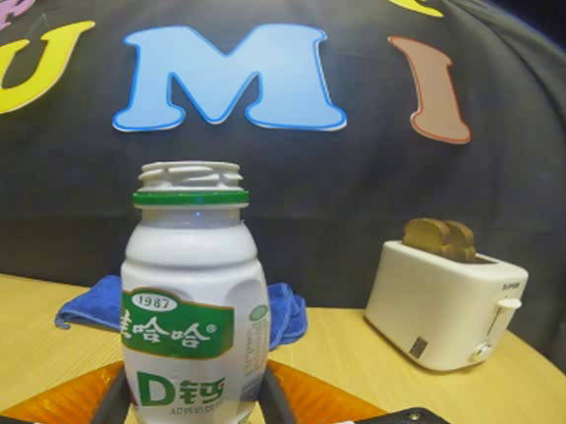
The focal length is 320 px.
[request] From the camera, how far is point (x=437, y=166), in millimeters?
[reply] 504 mm
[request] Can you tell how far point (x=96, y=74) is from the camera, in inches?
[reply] 16.8 in
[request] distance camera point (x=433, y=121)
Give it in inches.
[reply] 19.5 in
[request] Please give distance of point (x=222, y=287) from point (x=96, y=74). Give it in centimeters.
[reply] 51.7 cm
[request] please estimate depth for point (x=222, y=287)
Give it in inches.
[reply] 3.7 in
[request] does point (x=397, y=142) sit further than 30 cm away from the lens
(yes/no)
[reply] yes
